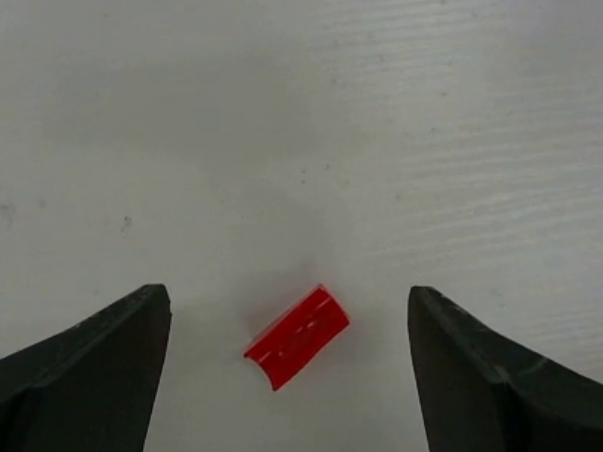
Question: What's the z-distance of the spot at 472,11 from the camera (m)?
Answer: It's 0.188m away.

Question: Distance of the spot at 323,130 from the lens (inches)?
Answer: It's about 7.7in away.

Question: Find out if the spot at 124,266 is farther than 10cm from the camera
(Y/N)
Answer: Y

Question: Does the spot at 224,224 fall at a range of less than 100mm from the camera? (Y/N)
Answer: N

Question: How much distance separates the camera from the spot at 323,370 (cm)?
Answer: It's about 19.9cm away.

